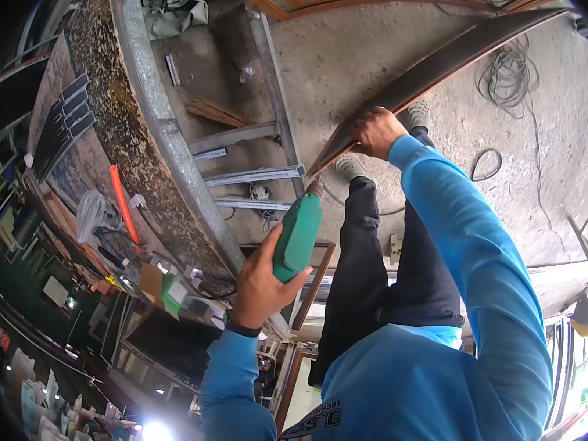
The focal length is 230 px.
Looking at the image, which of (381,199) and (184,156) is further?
(381,199)

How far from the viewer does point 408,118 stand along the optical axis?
0.753 meters

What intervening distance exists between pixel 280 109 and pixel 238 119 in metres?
0.325

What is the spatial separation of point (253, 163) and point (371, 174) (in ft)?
2.086

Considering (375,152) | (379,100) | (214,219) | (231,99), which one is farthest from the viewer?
(231,99)

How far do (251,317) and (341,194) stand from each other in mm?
978

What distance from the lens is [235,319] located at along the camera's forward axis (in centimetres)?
33.7

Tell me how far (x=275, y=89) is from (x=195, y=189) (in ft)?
1.912

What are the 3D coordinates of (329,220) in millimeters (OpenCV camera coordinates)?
(211, 0, 1354)

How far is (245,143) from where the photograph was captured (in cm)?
113.8

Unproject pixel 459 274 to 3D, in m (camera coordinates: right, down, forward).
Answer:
(0.242, 0.078, 0.261)

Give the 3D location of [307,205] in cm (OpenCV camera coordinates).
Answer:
(2.3, -2.7, 40.0)

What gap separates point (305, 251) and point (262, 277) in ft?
0.260

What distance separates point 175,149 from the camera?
0.336 meters

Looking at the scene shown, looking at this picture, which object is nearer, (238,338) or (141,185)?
(238,338)

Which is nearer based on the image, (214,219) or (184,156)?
(184,156)

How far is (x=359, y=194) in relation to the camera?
36.11 inches

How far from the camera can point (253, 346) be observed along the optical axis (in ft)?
1.124

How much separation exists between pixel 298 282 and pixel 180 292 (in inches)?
19.20

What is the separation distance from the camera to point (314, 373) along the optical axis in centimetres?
51.7

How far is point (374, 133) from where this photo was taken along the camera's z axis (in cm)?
38.4

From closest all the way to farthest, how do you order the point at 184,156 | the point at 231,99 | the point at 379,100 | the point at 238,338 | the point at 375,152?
the point at 238,338 → the point at 184,156 → the point at 375,152 → the point at 379,100 → the point at 231,99

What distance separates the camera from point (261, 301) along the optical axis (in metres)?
0.336
